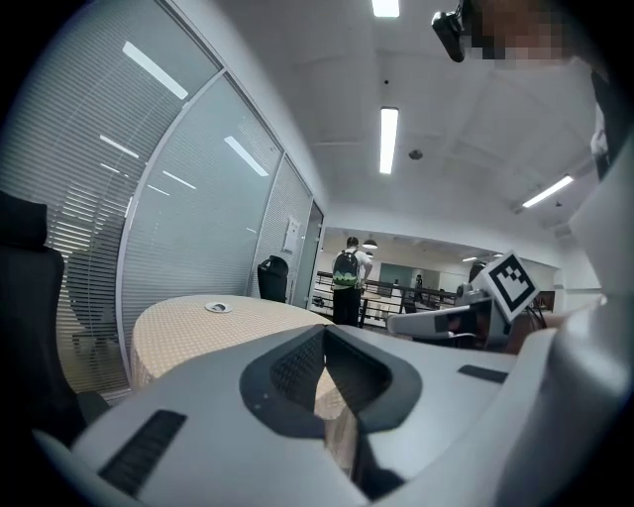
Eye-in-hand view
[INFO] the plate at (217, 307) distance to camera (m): 0.68
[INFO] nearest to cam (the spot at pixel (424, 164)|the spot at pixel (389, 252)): spot at pixel (424, 164)
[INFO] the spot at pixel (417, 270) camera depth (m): 4.74
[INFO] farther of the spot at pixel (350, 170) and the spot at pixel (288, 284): spot at pixel (350, 170)
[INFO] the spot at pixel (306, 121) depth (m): 1.88
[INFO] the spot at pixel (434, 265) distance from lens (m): 4.59
